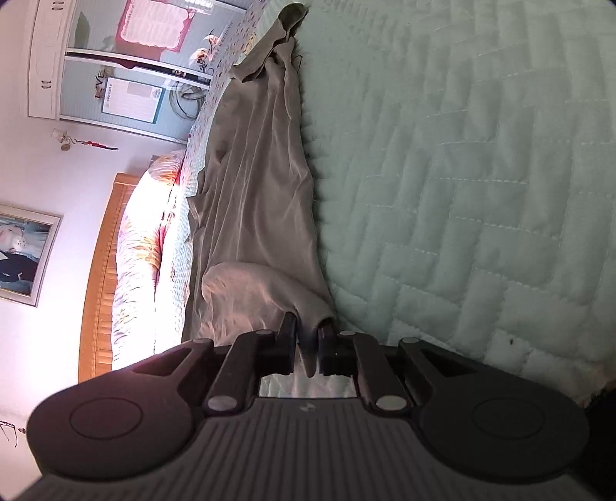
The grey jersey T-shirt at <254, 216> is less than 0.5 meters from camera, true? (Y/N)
Y
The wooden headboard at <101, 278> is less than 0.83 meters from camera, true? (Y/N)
N
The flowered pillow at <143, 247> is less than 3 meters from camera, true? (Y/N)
Y
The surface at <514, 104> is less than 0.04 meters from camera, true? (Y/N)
N
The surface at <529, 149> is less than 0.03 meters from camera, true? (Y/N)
N
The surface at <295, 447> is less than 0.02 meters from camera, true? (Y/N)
N
